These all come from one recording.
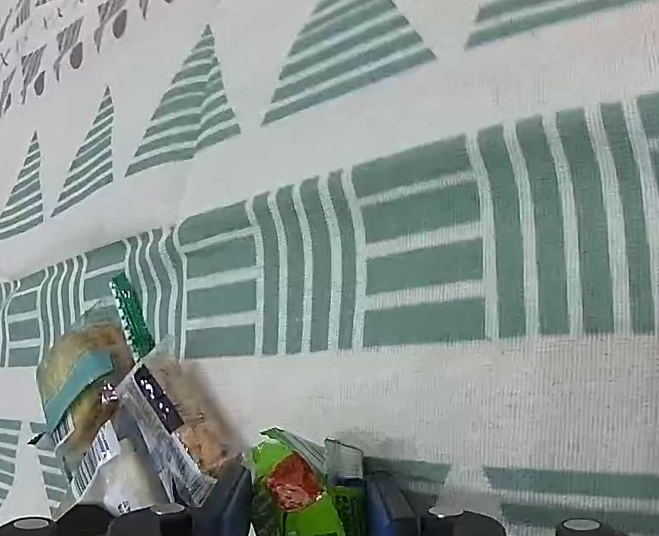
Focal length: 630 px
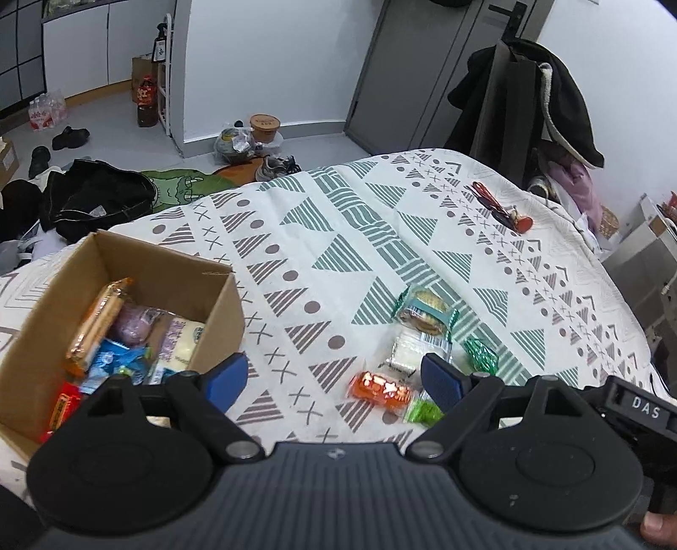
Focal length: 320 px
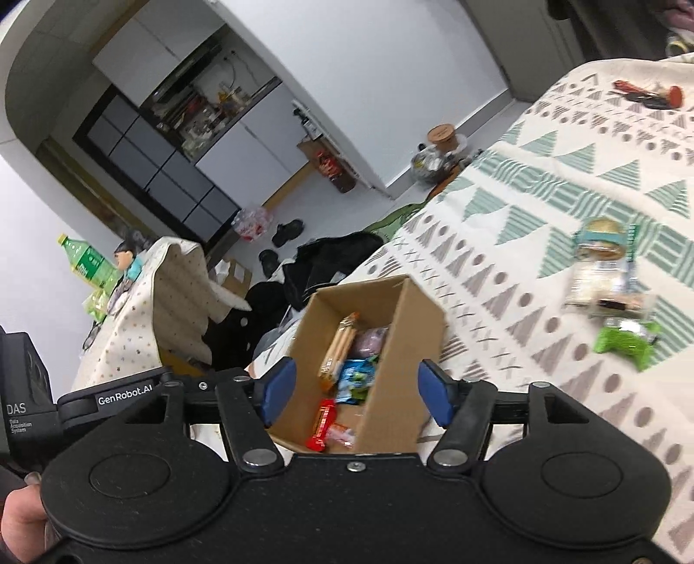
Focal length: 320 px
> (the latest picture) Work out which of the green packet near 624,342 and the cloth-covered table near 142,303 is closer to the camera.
Looks like the green packet.
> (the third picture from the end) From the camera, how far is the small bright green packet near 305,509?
The depth is 12.3cm.
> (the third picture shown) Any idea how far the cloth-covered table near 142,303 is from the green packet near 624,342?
approx 69.4cm
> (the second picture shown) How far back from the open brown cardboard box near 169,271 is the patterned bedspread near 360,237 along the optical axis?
The gap is 18.5cm.
